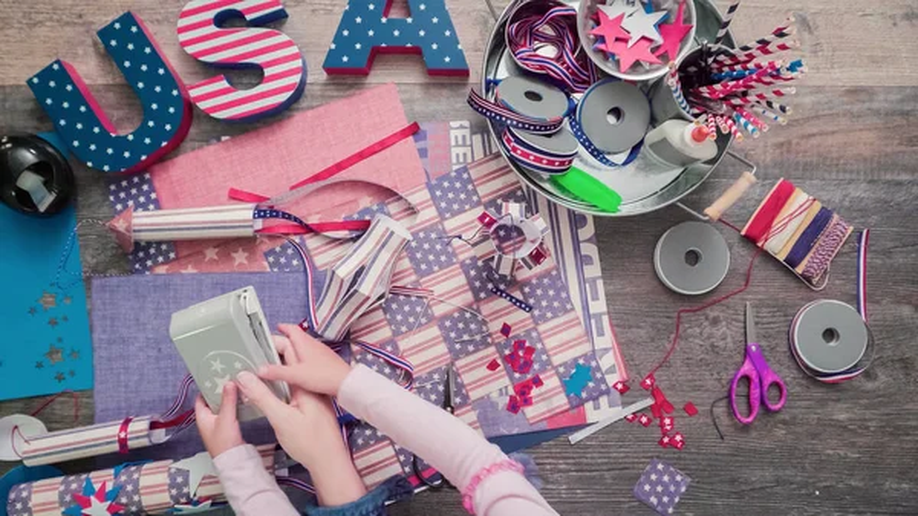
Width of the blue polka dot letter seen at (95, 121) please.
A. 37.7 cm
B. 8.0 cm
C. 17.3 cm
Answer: C. 17.3 cm
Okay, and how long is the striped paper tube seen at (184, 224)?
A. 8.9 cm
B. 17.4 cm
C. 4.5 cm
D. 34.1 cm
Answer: B. 17.4 cm
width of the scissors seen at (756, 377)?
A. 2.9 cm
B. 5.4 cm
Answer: B. 5.4 cm
